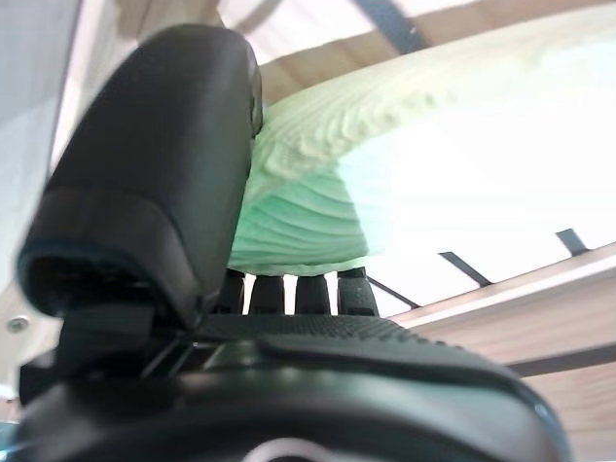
Question: How far from the camera would you say the point at (130,341) is?
Answer: 5 cm

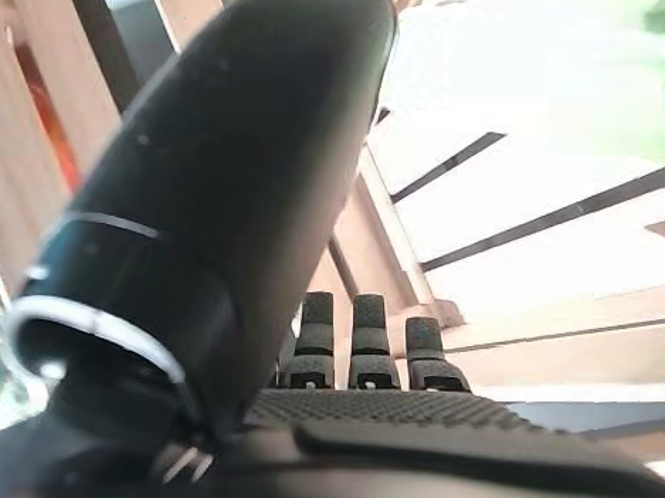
Question: How far from the camera would you say the point at (105,373) is?
Answer: 5 cm

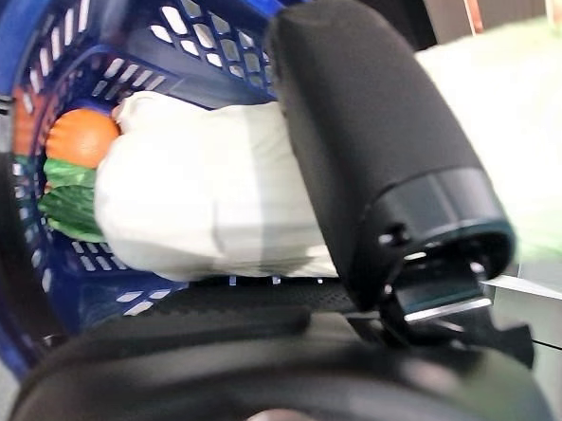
Question: How far from the camera would you say the point at (382,69) is?
Answer: 6 cm

